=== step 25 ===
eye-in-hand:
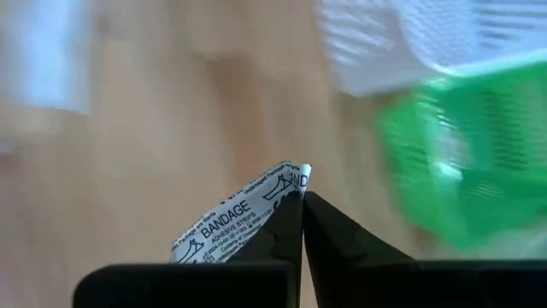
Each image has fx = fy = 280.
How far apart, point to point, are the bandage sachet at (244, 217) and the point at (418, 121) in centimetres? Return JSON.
{"answer_cm": 14.2}

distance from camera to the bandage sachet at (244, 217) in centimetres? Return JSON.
{"answer_cm": 10.6}

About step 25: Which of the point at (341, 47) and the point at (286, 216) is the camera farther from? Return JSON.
{"answer": "point at (341, 47)"}

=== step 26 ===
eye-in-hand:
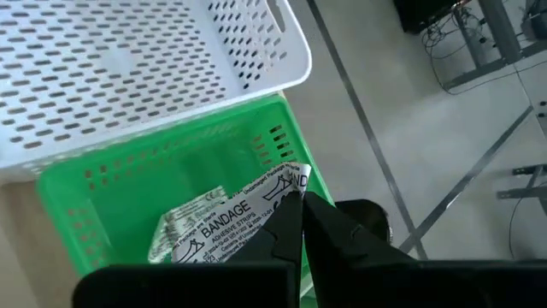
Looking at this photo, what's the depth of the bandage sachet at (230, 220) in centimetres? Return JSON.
{"answer_cm": 10.8}

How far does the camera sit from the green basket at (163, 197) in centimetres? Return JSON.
{"answer_cm": 19.8}

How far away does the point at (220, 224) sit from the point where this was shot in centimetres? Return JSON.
{"answer_cm": 10.8}

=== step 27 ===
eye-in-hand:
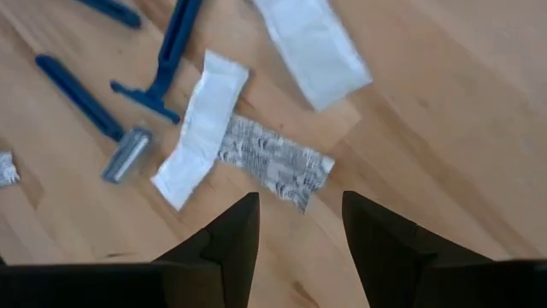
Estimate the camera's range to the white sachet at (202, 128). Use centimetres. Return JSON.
{"answer_cm": 15.5}

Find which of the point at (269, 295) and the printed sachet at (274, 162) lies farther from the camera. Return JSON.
{"answer": "point at (269, 295)"}

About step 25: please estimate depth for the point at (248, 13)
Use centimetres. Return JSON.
{"answer_cm": 19.4}

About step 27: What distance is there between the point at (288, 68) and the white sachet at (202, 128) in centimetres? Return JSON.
{"answer_cm": 5.9}

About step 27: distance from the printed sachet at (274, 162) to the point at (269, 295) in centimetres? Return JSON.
{"answer_cm": 8.3}

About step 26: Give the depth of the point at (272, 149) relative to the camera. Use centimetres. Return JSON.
{"answer_cm": 22.6}

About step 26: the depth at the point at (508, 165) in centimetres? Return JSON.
{"answer_cm": 290.4}

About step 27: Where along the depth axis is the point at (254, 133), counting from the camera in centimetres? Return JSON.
{"answer_cm": 14.1}

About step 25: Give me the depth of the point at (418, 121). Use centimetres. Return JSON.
{"answer_cm": 18.7}

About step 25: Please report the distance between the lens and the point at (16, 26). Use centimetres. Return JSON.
{"answer_cm": 14.8}

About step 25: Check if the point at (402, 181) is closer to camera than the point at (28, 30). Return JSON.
{"answer": false}

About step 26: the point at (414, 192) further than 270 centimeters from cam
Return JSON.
{"answer": false}

